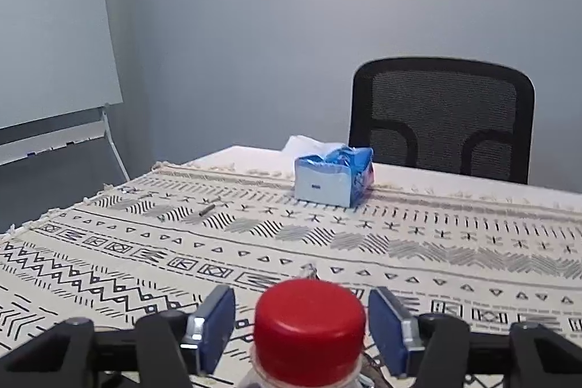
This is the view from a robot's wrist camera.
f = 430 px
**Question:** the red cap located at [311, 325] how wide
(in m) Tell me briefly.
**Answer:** Close to 0.028 m.

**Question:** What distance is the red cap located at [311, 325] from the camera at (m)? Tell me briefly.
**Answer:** 0.103 m.

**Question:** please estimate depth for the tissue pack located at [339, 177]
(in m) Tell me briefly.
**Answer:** About 0.688 m from the camera.

